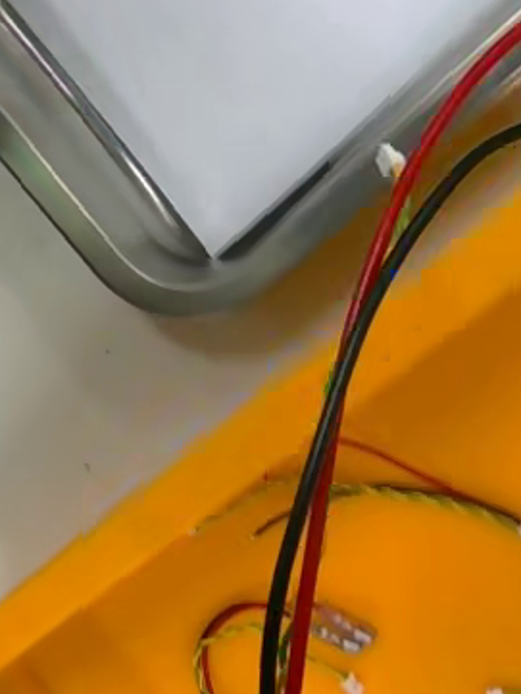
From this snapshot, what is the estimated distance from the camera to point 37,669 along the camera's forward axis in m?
0.298

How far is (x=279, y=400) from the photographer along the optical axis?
7.40 inches

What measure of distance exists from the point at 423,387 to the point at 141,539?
102mm

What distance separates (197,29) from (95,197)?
0.059 metres

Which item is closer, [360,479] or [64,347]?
[360,479]

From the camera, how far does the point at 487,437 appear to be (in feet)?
0.789

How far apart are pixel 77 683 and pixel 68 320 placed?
14.7cm

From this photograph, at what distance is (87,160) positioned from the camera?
24.4 cm

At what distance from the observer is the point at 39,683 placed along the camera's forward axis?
0.299 meters

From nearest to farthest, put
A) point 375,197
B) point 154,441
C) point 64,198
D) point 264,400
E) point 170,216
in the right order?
point 264,400 → point 375,197 → point 64,198 → point 170,216 → point 154,441

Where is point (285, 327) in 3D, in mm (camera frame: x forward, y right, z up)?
(254, 8, 6)

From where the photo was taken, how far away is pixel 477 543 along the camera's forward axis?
24.6 cm

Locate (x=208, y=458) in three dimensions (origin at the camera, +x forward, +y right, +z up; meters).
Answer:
(0.196, -0.013, -0.029)

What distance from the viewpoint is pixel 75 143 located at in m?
0.245

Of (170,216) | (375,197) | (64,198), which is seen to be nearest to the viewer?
(375,197)

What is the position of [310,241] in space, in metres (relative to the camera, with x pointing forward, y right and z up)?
(0.216, 0.014, 0.029)

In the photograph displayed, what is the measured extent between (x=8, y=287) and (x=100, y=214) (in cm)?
6.3

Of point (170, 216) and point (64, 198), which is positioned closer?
point (64, 198)

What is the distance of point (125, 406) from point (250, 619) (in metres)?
0.090

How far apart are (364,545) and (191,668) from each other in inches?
3.46

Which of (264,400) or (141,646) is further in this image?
(141,646)

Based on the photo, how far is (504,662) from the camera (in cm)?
25.0

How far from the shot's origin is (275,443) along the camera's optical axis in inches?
7.49
